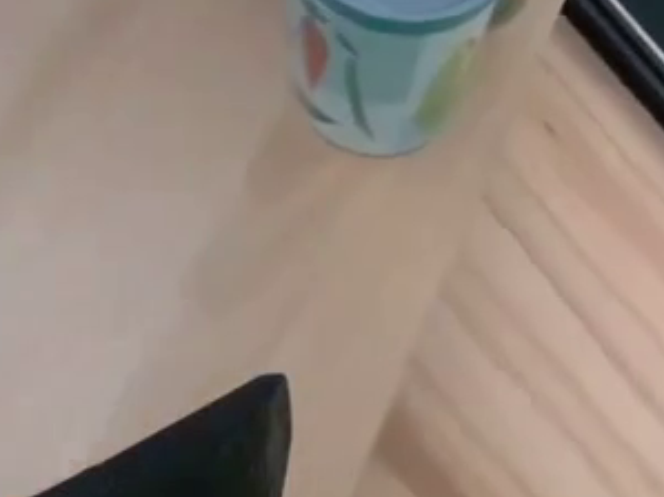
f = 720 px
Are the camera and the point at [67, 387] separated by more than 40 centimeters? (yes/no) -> No
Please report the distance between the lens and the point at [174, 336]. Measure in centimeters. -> The point at [174, 336] sits about 24.4 centimeters away.
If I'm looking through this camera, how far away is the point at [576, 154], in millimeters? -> Roughly 434 millimeters from the viewpoint.
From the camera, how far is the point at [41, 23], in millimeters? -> Looks like 278 millimeters.
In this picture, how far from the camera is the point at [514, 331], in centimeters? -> It's about 39.9 centimeters away.
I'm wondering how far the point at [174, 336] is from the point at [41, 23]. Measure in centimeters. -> It's about 12.4 centimeters.
